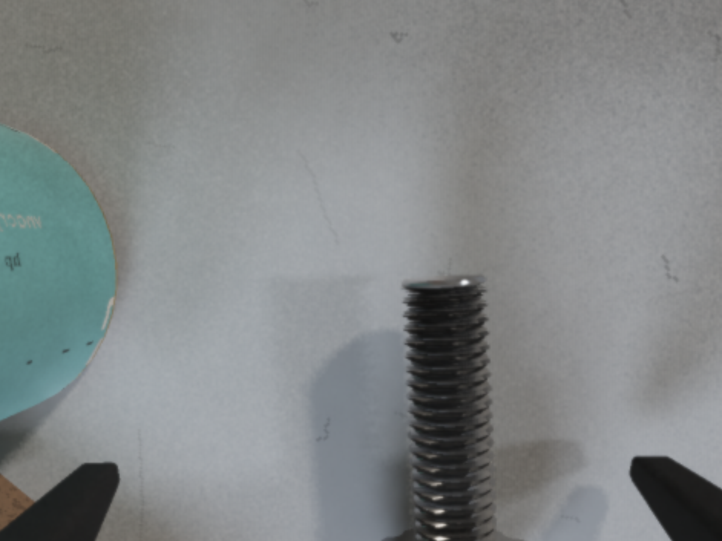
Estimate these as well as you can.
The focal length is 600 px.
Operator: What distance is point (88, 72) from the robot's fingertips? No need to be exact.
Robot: 11 centimetres.
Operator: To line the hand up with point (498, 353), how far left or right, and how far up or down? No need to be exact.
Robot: 3 centimetres right, then 2 centimetres up.
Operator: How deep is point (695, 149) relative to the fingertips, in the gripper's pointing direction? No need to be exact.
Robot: 2 centimetres.
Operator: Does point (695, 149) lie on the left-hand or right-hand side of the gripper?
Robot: Right.
